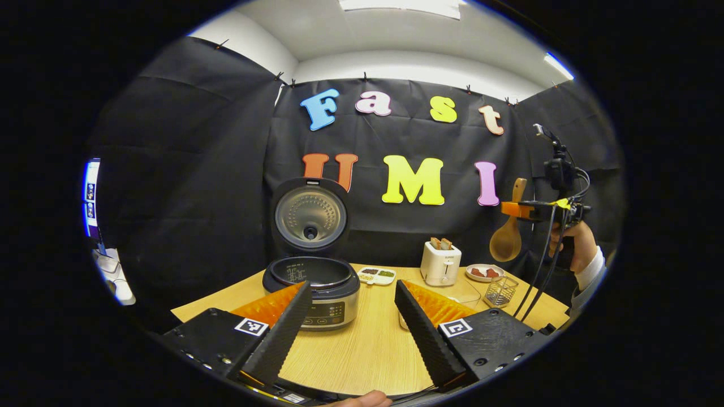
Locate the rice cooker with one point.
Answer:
(315,281)

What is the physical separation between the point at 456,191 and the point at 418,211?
24.3 cm

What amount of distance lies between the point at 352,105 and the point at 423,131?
0.487m

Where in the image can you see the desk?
(367, 350)

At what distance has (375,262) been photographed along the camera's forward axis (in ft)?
2.950

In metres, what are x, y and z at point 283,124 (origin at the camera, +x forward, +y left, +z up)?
(1.005, 0.515, 0.602)

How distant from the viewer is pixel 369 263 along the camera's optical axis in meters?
0.902

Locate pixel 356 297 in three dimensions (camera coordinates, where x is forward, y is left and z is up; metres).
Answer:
(0.314, 0.009, -0.208)

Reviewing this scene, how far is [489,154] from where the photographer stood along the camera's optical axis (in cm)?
82.5

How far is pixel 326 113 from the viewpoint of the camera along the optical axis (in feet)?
3.328

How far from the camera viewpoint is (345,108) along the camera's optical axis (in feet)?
3.255

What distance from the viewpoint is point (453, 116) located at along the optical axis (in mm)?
881

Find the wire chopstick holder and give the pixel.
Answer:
(499,290)

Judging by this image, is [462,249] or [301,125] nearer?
[462,249]

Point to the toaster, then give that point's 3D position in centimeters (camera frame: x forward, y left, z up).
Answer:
(440, 264), at (55.7, -27.9, -23.8)

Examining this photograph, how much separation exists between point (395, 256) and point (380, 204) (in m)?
0.319

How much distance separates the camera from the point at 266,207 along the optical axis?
98.7cm

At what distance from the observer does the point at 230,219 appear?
2.512 feet

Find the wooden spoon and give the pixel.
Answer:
(507,237)

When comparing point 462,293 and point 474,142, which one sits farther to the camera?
point 474,142

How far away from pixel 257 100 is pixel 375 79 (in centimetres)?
80.7

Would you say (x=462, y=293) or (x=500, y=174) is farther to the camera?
(x=500, y=174)
